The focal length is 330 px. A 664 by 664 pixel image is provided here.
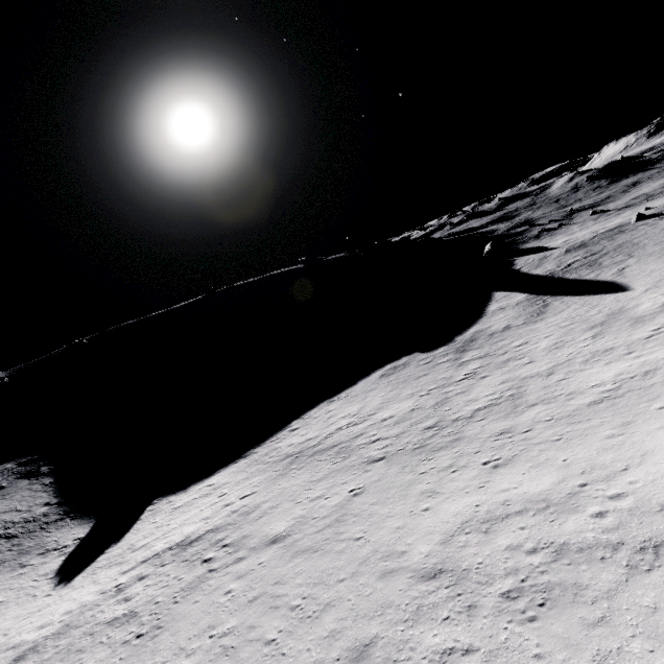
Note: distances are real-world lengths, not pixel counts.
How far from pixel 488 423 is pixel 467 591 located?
1000cm

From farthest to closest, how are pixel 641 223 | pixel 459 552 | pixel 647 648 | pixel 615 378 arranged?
pixel 641 223 > pixel 615 378 > pixel 459 552 > pixel 647 648

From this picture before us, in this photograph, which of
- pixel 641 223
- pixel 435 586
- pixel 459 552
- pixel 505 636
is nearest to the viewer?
pixel 505 636

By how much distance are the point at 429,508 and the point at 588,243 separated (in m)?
50.3

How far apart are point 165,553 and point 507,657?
19.4 meters

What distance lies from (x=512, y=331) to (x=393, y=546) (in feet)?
87.4

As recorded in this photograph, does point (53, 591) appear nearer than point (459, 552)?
No

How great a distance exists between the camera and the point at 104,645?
13.5 metres

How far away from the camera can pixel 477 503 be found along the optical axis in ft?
40.3

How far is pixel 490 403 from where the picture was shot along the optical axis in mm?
20004

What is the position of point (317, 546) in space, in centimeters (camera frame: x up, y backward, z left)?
(-888, -1370, 58)

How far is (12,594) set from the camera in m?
22.0

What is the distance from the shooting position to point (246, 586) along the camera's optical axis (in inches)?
522

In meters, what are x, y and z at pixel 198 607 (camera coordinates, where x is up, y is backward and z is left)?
(-11.06, -13.31, 5.33)

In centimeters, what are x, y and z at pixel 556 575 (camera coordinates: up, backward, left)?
(-631, -857, -580)

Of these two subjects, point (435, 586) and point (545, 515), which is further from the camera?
point (545, 515)

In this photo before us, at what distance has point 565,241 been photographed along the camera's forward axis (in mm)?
55030

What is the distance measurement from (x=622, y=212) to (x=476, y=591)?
267ft

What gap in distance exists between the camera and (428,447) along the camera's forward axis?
1782 centimetres

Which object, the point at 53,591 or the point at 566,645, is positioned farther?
the point at 53,591

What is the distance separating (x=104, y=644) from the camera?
534 inches

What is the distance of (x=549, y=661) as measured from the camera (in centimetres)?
694

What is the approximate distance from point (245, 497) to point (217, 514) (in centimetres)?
198
